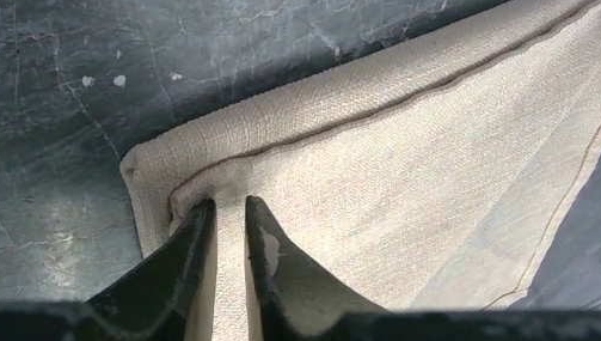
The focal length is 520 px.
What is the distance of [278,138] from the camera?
0.469 ft

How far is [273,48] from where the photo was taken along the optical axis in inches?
5.13

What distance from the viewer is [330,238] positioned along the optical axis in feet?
0.63

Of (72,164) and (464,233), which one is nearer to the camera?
(72,164)

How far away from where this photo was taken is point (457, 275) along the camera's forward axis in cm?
29.2

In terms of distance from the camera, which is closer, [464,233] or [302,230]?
[302,230]

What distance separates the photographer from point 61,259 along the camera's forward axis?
13.0 cm

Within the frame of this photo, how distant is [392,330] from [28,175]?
0.10 meters

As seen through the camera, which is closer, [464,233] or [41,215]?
[41,215]

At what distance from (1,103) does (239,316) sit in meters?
0.12

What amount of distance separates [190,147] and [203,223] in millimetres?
20

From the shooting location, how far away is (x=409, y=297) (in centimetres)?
26.1

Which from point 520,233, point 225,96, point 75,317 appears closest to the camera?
point 75,317

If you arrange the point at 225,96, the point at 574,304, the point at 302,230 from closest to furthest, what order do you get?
the point at 225,96 → the point at 302,230 → the point at 574,304

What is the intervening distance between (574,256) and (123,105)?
1.388ft

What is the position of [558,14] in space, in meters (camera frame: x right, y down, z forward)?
(0.089, -0.054, 0.189)

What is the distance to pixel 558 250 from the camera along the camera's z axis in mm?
400

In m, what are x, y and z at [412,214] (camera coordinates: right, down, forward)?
(0.044, 0.018, 0.217)

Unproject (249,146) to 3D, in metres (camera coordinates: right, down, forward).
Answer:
(-0.014, -0.006, 0.139)

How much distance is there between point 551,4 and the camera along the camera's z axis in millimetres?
183

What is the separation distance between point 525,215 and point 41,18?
0.880 feet

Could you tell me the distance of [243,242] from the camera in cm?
16.2

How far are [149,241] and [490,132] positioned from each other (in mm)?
141
